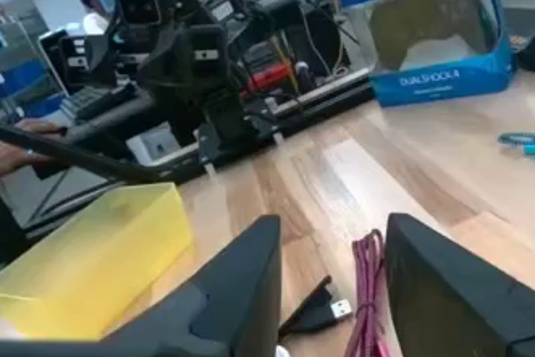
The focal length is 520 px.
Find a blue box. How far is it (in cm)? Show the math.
Location: (432, 16)
Opposite edges: (358, 40), (500, 5)
Span in the image = sqrt((500 - 358)^2 + (40 - 5)^2) = 146 px
Physical span ≈ 17.7 cm
Depth = focal length * physical span / span in the image = 520 * 17.7 / 146 = 63.0 cm
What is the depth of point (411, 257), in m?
0.085
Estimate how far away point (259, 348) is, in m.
0.071
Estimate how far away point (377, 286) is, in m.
0.361
